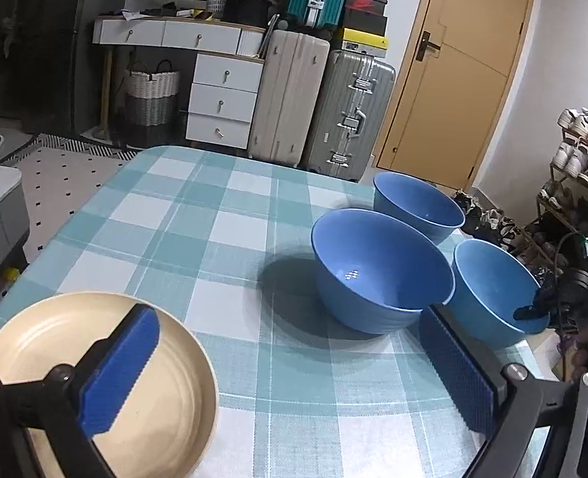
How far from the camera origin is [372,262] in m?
0.382

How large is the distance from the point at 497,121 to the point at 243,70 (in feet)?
6.274

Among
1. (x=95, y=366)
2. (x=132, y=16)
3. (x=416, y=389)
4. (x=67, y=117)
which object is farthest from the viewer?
(x=67, y=117)

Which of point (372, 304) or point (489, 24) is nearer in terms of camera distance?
point (372, 304)

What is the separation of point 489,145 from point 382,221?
2.276m

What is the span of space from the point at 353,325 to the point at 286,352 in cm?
7.1

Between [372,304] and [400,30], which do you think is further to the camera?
[400,30]

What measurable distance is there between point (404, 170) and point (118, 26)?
2.087 metres

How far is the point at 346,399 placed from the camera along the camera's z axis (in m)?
0.259

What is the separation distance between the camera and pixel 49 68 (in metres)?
1.148

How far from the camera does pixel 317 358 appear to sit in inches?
11.44

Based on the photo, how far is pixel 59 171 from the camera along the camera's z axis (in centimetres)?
113.9

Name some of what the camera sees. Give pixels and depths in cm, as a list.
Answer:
- cream plate (155, 413): 19.8 cm
- checked tablecloth (211, 244): 38.8 cm

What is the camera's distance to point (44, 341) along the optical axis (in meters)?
0.196

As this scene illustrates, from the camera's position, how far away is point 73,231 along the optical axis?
32.7 centimetres

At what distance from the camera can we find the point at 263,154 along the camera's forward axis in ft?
5.171

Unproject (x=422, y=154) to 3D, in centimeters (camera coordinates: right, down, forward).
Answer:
(95.1, -60.9, 208.4)

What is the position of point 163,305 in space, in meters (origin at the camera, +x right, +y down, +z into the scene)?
(-0.132, 0.070, 0.293)
